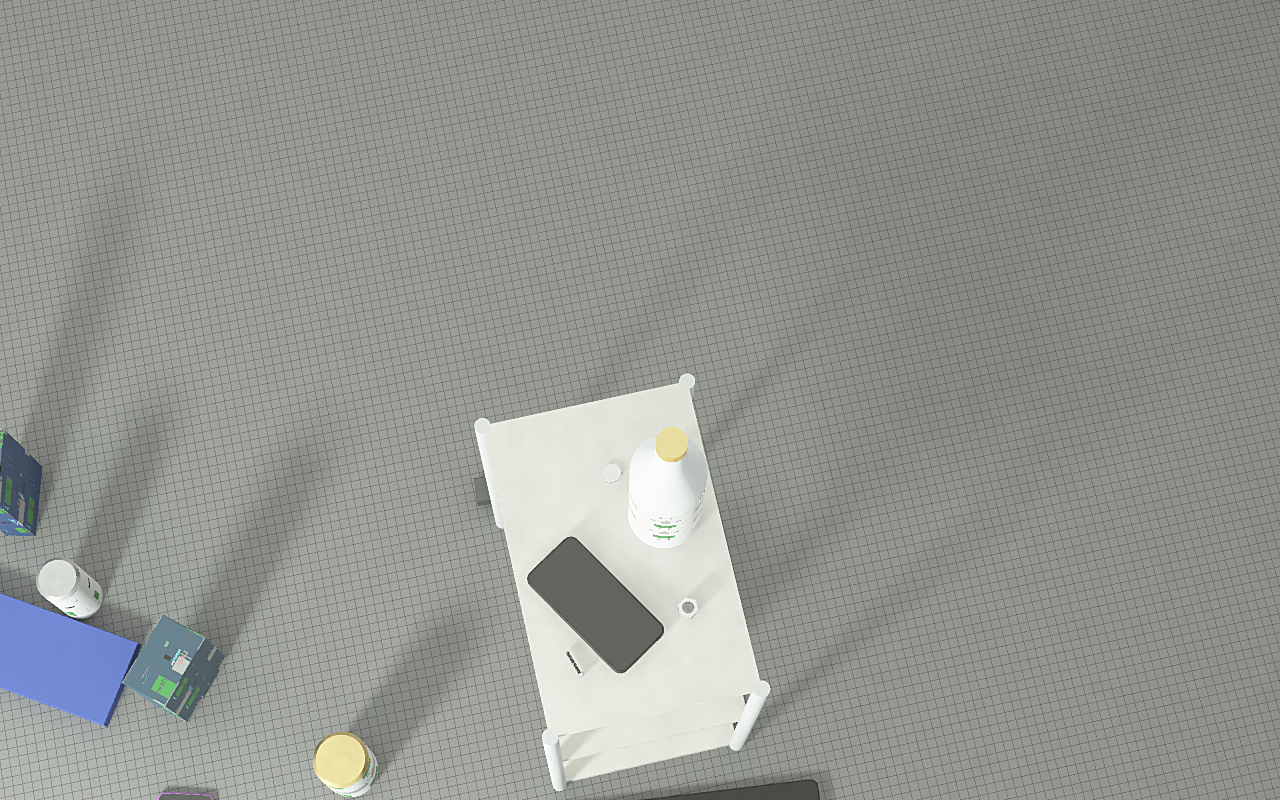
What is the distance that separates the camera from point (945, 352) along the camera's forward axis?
9.688 ft

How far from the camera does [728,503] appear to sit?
9.503 ft

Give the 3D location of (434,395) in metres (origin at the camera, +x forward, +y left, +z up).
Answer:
(2.928, 0.264, 0.006)

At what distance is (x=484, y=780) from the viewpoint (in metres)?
2.801

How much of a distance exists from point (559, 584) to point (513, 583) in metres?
0.506

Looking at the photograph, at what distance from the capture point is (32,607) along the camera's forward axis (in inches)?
111.25

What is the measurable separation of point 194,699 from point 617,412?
0.721 m

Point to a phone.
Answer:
[595,604]

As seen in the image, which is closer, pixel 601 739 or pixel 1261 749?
pixel 601 739

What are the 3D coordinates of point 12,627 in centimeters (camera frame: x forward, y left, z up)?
(281.9, 77.5, -28.1)

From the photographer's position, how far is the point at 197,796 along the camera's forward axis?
9.129ft

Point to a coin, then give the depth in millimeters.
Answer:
(611, 473), 2405 millimeters

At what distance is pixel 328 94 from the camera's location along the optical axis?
303.5 centimetres

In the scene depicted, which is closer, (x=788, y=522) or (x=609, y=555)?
(x=609, y=555)

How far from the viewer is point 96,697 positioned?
279.8cm

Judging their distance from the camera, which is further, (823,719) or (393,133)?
(393,133)

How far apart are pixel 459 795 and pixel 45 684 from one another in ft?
1.727

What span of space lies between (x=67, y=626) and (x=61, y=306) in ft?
1.392

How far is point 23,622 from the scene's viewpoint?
2.821 m
